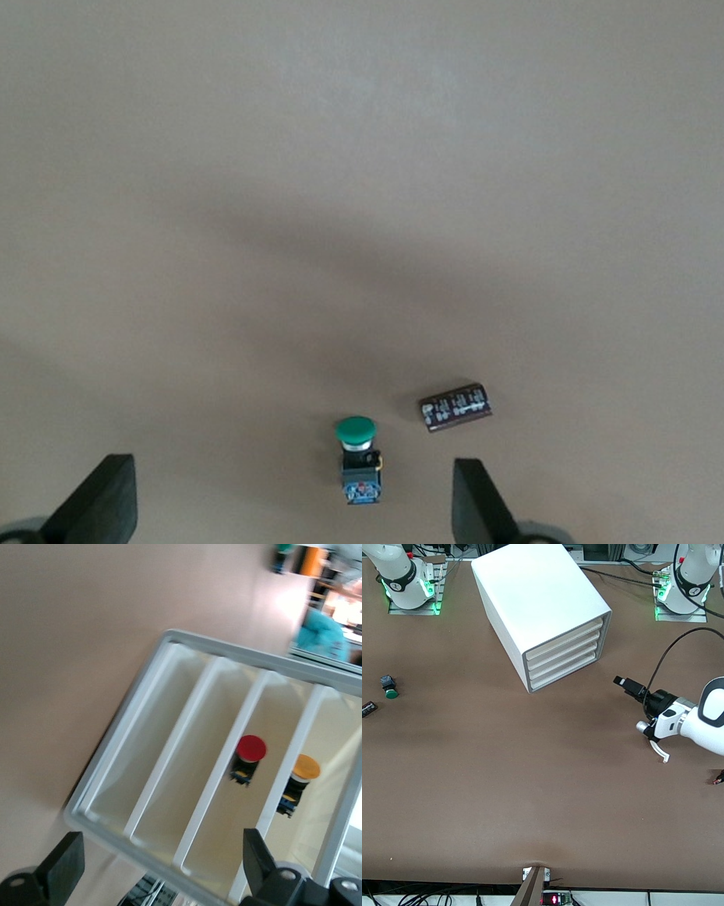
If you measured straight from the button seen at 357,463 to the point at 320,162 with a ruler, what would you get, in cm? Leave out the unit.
28.1
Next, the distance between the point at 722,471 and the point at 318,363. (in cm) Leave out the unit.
40.2
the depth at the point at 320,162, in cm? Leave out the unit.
47.7
